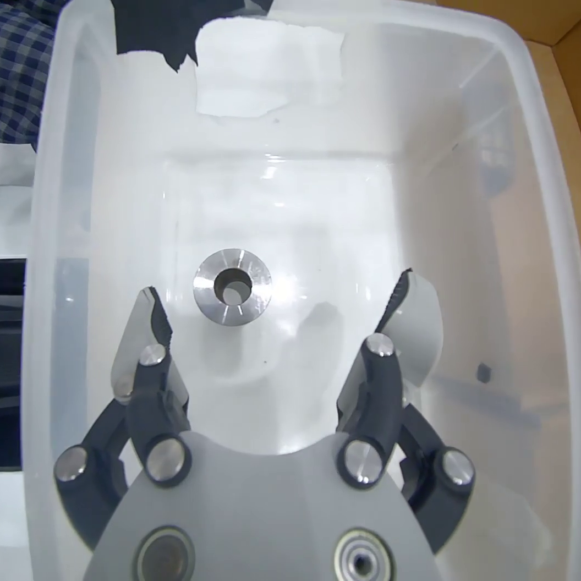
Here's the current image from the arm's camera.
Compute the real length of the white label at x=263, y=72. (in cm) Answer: approximately 7 centimeters
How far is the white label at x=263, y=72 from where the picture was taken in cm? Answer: approximately 12 centimeters
